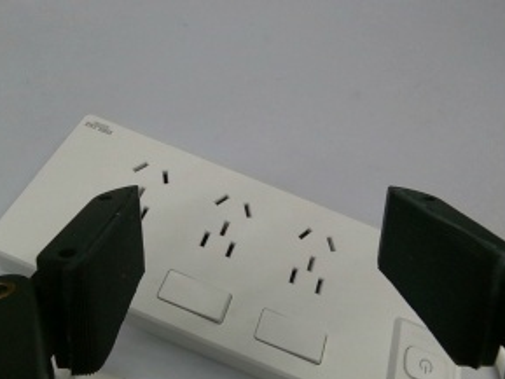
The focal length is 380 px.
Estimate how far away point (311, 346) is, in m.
0.16
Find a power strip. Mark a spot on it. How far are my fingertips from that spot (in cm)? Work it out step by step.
Where the fingertips would meet: at (271, 216), depth ≈ 11.2 cm
Power strip: at (264, 292), depth ≈ 16.7 cm
Ahead = object depth - fingertip depth = 16.7 - 11.2 = 5.5 cm
Right of the fingertips ≈ 0.2 cm
Down from the fingertips ≈ 3.4 cm
Total distance = sqrt(ahead^2 + right^2 + down^2) = sqrt(5.5^2 + 0.2^2 + 3.4^2) = 6.5 cm
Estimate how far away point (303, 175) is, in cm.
23.5
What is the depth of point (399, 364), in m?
0.16
